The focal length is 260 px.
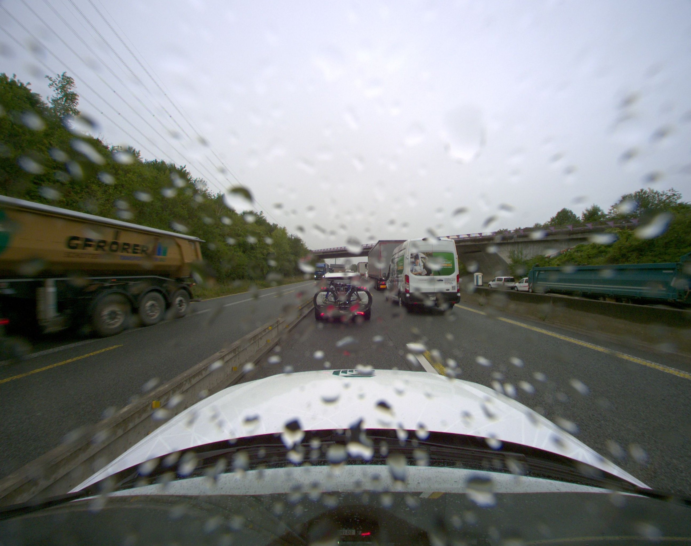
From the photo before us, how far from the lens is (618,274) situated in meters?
9.13

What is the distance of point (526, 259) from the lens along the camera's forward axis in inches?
1806

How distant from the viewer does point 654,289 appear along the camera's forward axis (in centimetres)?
806

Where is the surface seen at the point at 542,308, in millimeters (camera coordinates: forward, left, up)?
(8215, -6104, -1147)

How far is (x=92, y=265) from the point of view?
6.14 meters

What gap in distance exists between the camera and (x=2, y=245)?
177 inches

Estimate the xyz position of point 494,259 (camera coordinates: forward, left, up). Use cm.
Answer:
(5203, -2907, 249)

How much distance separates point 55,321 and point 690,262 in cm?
1622

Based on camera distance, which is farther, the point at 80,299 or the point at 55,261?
the point at 80,299

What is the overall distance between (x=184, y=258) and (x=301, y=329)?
16.9 feet

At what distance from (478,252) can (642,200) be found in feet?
89.1

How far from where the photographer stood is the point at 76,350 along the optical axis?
17.2ft

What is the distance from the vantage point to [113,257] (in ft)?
21.8

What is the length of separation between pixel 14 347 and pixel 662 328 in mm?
12069

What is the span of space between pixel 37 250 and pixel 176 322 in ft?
12.7

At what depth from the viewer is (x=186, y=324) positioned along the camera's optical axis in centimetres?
798

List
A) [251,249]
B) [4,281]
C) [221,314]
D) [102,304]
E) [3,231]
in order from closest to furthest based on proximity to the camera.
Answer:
[3,231] → [4,281] → [102,304] → [221,314] → [251,249]

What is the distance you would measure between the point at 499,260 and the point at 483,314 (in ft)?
159

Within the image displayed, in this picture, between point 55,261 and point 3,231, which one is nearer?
point 3,231

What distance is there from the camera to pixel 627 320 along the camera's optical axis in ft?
18.8

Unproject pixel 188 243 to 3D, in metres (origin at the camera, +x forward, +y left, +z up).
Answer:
(9.61, 6.01, 1.03)

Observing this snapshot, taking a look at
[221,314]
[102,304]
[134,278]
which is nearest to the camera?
[102,304]
